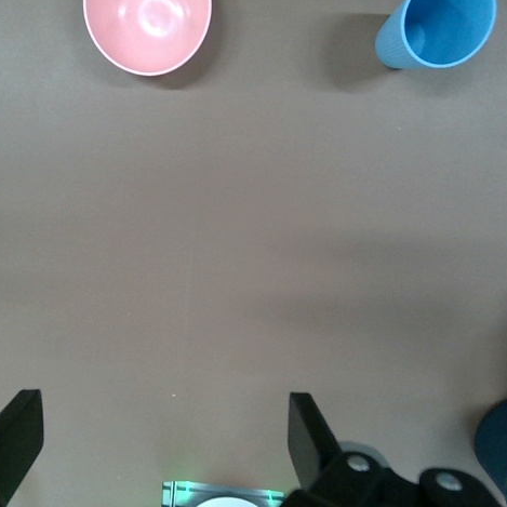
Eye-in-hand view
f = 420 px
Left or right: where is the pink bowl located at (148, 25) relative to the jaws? left
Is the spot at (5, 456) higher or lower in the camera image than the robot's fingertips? lower
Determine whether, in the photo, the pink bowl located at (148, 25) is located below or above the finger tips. above
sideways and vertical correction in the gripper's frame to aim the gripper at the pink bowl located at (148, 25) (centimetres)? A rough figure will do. left 4, up 28
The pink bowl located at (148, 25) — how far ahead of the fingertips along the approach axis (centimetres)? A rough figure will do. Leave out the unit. 35
